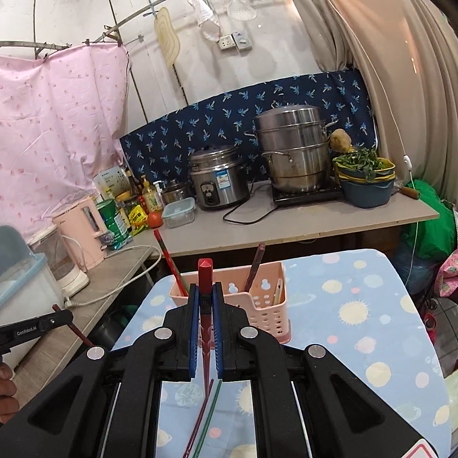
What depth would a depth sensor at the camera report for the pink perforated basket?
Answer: around 31.8 cm
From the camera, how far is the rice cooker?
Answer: around 87.5 cm
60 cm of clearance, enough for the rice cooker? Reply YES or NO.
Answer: YES
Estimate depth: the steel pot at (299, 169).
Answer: around 69.9 cm
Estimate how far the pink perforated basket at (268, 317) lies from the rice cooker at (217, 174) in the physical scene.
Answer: around 67.8 cm
